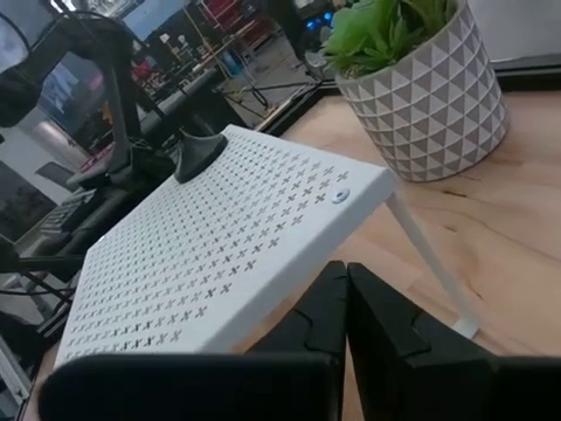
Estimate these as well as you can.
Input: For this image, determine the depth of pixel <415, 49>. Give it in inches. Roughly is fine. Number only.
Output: 12
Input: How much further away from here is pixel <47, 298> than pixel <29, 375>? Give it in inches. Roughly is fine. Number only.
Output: 4
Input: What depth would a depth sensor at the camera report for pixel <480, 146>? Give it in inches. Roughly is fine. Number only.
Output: 13
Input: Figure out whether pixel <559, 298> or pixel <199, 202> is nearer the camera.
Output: pixel <559, 298>
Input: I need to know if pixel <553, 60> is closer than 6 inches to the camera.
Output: Nope.
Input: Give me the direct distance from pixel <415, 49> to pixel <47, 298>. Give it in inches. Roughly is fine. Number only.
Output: 32
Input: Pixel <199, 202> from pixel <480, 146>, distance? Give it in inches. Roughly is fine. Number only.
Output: 10
